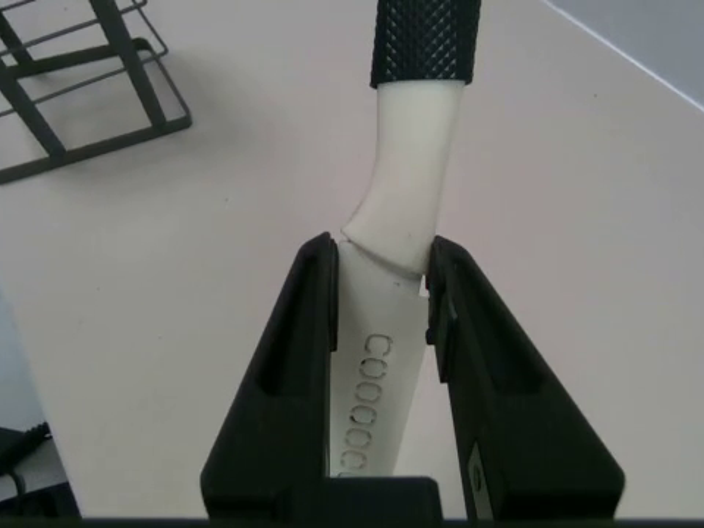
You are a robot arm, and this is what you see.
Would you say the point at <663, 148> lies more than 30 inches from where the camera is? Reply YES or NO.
NO.
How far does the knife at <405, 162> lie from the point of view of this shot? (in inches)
I'd say 4.2 inches.
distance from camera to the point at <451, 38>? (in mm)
Depth: 94 millimetres.
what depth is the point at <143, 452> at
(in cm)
It's about 25.4 centimetres away.
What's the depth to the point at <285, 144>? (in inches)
Its depth is about 14.1 inches.
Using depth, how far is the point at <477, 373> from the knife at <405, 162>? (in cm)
Best guess: 4.8 centimetres.
